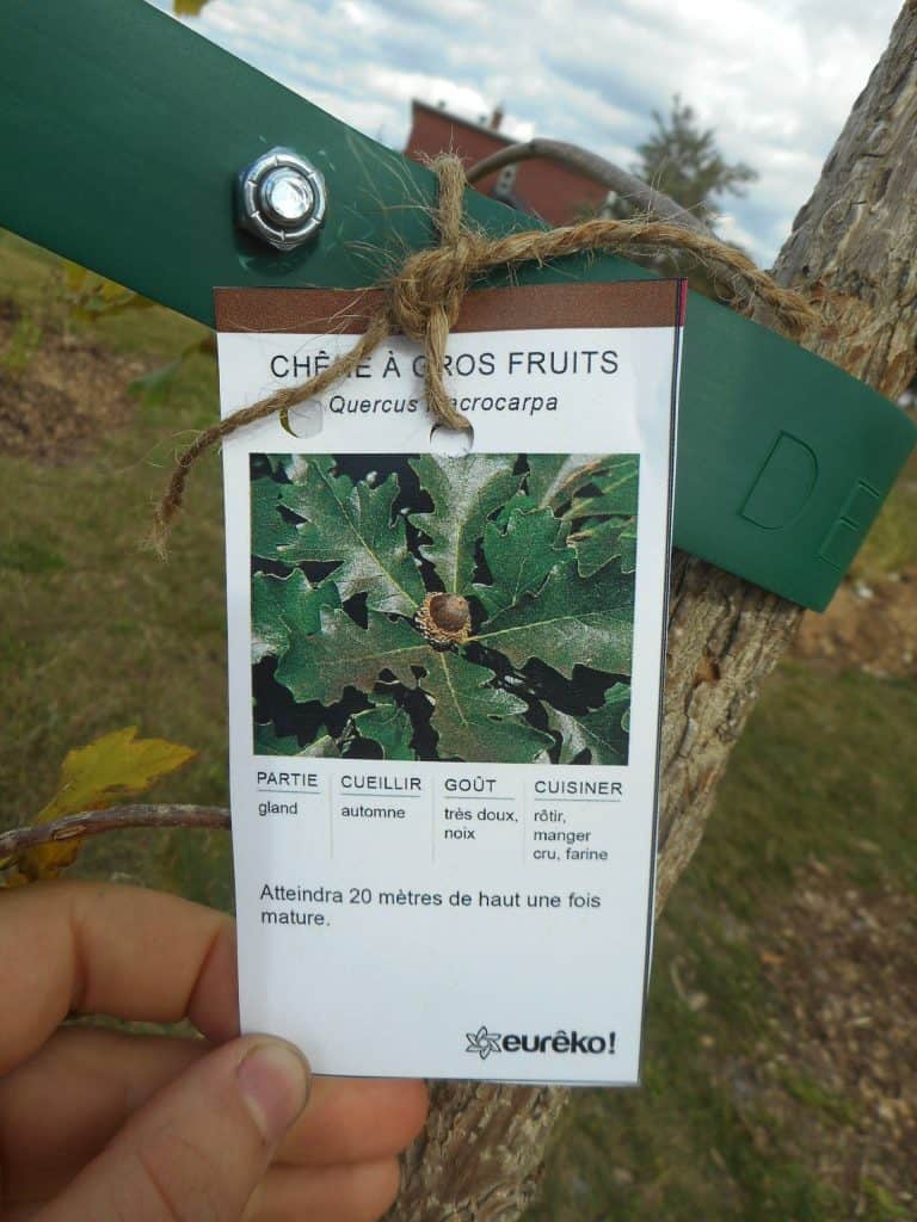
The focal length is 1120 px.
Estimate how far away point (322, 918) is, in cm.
22.6
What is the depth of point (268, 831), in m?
0.22
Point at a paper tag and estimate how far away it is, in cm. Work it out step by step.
Location: (449, 678)
Edges: (443, 1075), (473, 294)
Size in pixels = √((473 - 443)² + (1075 - 294)²) = 782 px
Physical size ≈ 15.2 cm
Distance = focal length × physical size / size in pixels = 1120 × 15.2 / 782 = 21.8 cm
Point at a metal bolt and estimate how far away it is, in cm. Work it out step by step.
Location: (282, 199)
Edges: (275, 149), (288, 250)
Size in pixels = √((288 - 275)² + (250 - 149)²) = 102 px
Physical size ≈ 1.8 cm
Distance = focal length × physical size / size in pixels = 1120 × 1.8 / 102 = 19.8 cm
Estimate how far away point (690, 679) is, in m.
0.26
